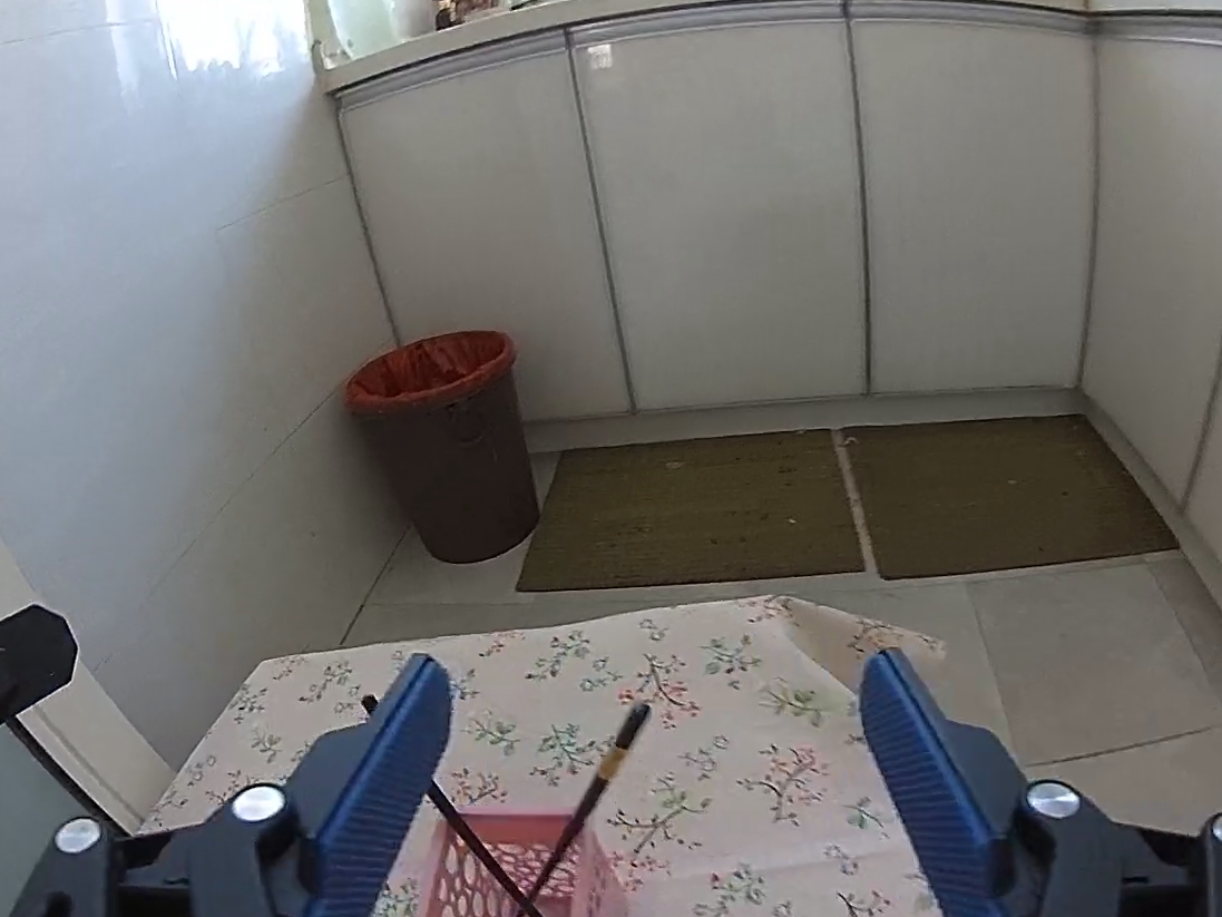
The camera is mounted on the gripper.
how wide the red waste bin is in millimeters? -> 220
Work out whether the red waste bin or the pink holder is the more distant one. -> red waste bin
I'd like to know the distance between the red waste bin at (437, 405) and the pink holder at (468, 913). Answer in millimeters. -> 716
